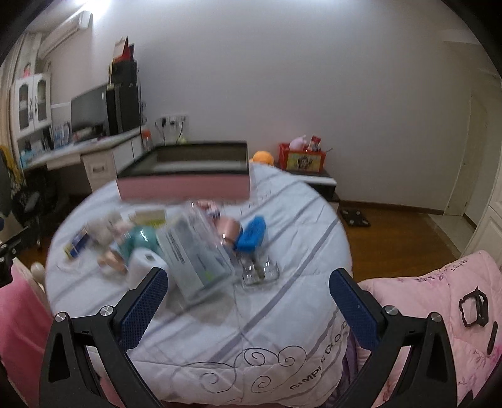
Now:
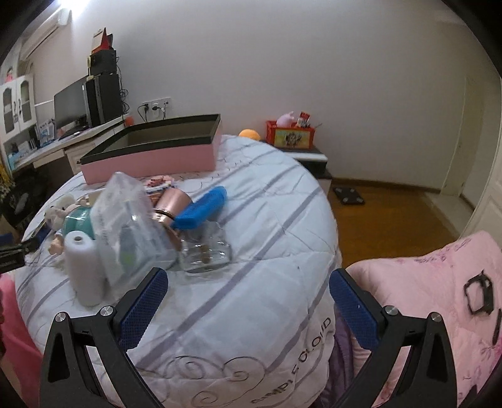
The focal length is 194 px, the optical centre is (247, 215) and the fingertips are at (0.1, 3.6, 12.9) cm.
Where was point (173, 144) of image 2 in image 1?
[214, 173]
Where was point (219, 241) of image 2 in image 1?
[267, 261]
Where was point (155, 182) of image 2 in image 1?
[201, 207]
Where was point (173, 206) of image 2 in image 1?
[228, 232]
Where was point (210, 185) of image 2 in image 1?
[249, 213]
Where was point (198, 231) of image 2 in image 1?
[250, 253]
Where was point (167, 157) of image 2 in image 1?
[207, 184]
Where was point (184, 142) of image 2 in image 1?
[224, 172]
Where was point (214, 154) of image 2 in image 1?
[250, 185]
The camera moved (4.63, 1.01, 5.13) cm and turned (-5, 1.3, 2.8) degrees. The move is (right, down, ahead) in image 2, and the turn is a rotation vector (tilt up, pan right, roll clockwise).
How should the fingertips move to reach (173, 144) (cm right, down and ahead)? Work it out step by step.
Same point in image 1: (214, 173)
Lens distortion: too large to triangulate
Depth: about 27.5 cm
Right of the camera: about -11.5 cm
Down from the camera: about -11.1 cm
Offset = (right, down, depth) - fingertips = (-11.5, -11.1, 27.5) - (0.1, 3.6, 12.9) = (-11.6, -14.7, 14.6) cm
Between the fingers? no
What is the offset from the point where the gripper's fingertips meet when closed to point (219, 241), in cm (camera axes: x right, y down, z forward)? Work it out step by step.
Same point in image 1: (267, 261)
Lens distortion: small
Corrected for the turn = (267, 261) rotated by (5, -1.3, -2.8) degrees = (264, 242)
Parallax in x = 264 - 219 = 45 px
Pixels from centre = 264 - 247 = 17 px
Depth = (focal length * move right - pixels from centre * move ahead) / parallax = (194 * 4.63 - 17 * 5.13) / 45 = (898.22 - 87.21) / 45 = 811.01 / 45 = 18.0 cm
Right of the camera = (x - centre x) * depth / focal length = (219 - 247) * 18.0 / 194 = -2.6 cm
Down from the camera = (y - centre y) * depth / focal length = (241 - 215) * 18.0 / 194 = 2.4 cm
Offset = (right, down, depth) - fingertips = (-2.6, 2.4, 18.0) - (0.1, 3.6, 12.9) = (-2.7, -1.2, 5.1) cm
Between the fingers? no
